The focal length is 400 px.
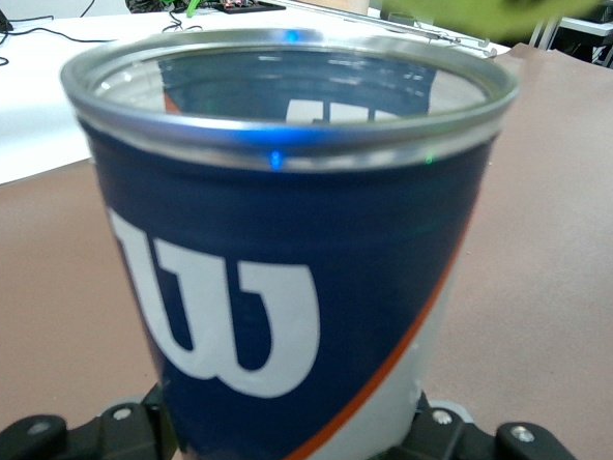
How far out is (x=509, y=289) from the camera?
324 millimetres

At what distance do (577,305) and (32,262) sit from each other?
434 mm

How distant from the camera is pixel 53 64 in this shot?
0.704m

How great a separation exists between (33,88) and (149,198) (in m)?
0.695

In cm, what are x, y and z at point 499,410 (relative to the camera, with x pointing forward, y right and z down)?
(24.0, 11.9, 11.1)

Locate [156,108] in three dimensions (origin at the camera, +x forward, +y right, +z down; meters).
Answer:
(0.114, -0.042, -0.034)

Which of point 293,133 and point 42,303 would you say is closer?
point 293,133

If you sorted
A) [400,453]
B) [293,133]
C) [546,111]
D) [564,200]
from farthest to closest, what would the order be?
[546,111]
[564,200]
[400,453]
[293,133]

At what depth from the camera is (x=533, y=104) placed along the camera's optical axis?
0.685m

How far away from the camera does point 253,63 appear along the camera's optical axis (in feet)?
0.425

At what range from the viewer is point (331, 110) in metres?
0.135

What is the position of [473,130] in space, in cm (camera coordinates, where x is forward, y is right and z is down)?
(7.4, 3.1, -1.9)

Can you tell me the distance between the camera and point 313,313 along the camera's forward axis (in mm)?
75

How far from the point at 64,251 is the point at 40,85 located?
0.432 m

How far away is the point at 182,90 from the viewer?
120 mm

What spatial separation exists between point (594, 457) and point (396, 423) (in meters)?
0.206

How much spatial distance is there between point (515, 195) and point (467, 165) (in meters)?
0.417

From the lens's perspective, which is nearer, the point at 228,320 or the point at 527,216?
the point at 228,320

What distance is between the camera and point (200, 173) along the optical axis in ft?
0.211

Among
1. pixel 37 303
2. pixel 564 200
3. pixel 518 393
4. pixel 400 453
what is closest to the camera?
pixel 400 453

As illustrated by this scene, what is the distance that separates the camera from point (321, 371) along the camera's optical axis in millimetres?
81

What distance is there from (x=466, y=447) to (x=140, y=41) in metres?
0.135

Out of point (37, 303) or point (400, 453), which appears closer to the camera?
point (400, 453)
